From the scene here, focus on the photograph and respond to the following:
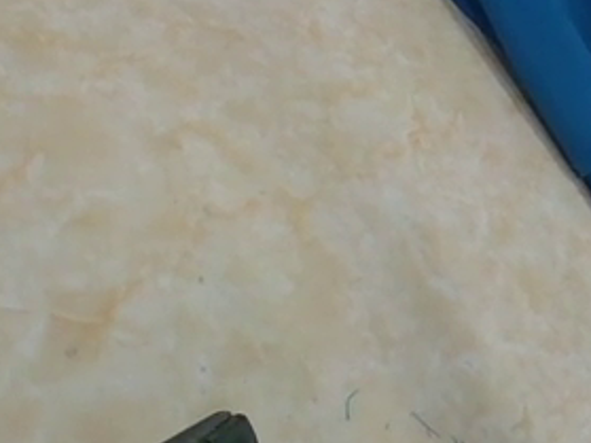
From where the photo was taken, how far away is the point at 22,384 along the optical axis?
17.47 inches

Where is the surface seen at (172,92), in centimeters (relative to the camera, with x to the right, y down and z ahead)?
(-6.8, -7.6, 58.9)

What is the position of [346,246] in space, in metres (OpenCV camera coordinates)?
(0.034, 0.017, 0.596)

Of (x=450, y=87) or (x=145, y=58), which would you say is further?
(x=450, y=87)

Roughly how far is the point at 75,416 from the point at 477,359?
0.269 m

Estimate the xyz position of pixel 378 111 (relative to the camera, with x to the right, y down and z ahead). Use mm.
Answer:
(63, -80, 687)

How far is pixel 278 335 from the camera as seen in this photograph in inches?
20.87

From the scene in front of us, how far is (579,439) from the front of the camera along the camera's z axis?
24.17 inches

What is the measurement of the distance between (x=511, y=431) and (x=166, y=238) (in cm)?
25.1

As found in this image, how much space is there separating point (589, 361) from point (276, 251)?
0.880 feet

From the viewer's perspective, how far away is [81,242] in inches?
19.71

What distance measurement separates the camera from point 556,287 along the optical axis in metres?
0.691

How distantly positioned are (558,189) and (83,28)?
39.6 centimetres

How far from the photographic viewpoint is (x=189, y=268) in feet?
1.724

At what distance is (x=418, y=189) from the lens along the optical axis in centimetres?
66.6

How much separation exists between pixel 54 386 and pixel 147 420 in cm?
4.5

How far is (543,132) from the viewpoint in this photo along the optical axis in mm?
798

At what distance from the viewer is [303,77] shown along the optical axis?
2.175 ft

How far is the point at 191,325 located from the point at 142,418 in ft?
0.204
